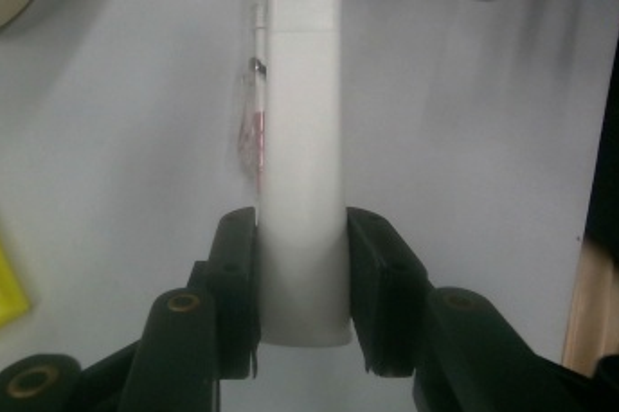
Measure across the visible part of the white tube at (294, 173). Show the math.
True size ~ 1.7 cm
Edge pixels: (263, 174), (341, 172)
Size in the image = sqrt((341 - 263)**2 + (174 - 172)**2) = 78 px
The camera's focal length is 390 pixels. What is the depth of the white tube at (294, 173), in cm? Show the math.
Depth = focal length * true size / size in the image = 390 * 1.7 / 78 = 8.5 cm
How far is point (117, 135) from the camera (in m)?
0.169
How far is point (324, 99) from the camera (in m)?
0.087
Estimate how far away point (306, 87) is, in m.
0.088
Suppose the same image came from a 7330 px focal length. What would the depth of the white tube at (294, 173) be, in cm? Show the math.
Depth = focal length * true size / size in the image = 7330 * 1.7 / 78 = 159.8 cm
